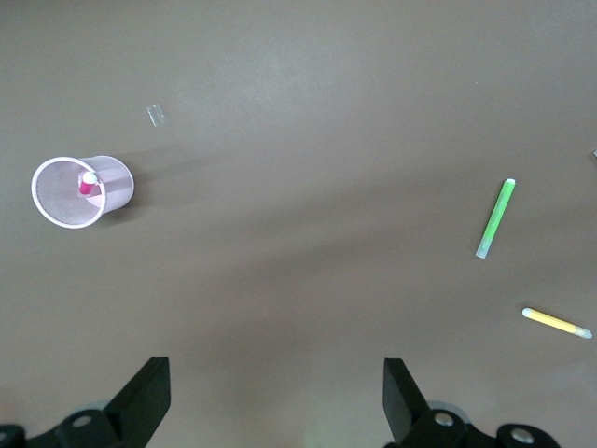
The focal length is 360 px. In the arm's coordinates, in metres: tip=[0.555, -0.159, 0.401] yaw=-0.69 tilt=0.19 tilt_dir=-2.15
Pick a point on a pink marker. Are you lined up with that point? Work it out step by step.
Pink marker: at (90, 177)
Where the gripper would land: (288, 197)
Error right in the image ~ -0.250 m
Error up in the image ~ 0.047 m
Image right, in the arm's axes = (cos(yaw), sin(yaw)) = (cos(-0.69), sin(-0.69)) = (0.771, -0.637)
Image up, in the arm's axes = (-sin(yaw), cos(yaw)) = (0.637, 0.771)
Move = error right * image right + error up * image up = -0.250 * (0.771, -0.637) + 0.047 * (0.637, 0.771) = (-0.163, 0.195) m
Goal = tip + move = (0.555, -0.159) + (-0.163, 0.195) = (0.392, 0.036) m
Length of the move = sqrt((-0.163)**2 + 0.195**2) = 0.254 m
Lined up (within 0.02 m)? 0.254 >= 0.02, so no
